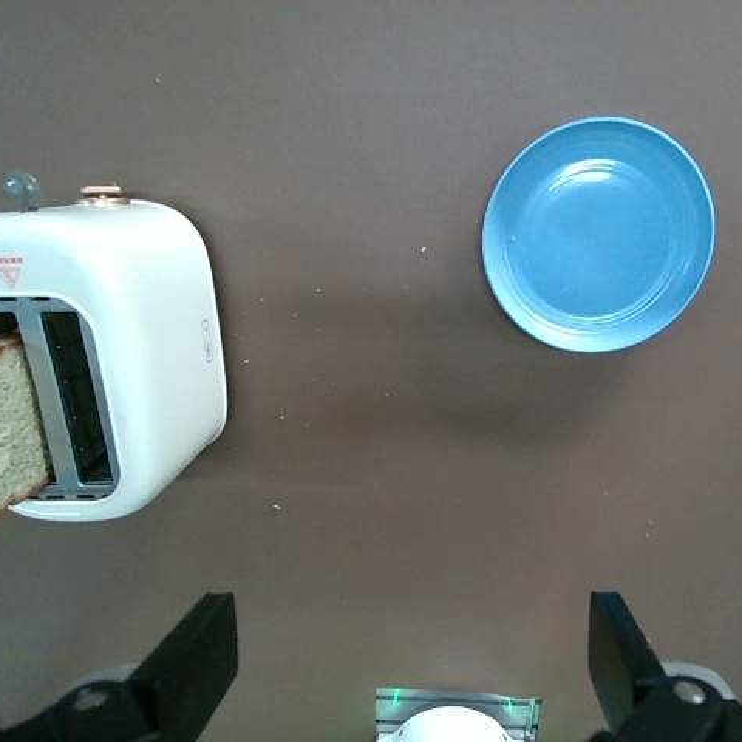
the toaster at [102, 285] offset from gripper (L/R) ... 218 mm left
the round blue plate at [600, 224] lateral position vs fingertips ... 138 mm right
L/R offset from the gripper to the bread slice ... 288 mm left
TCP to the bread slice along tool axis ... 227 mm
Image vertical correction to aim the fingers at the toaster ... up
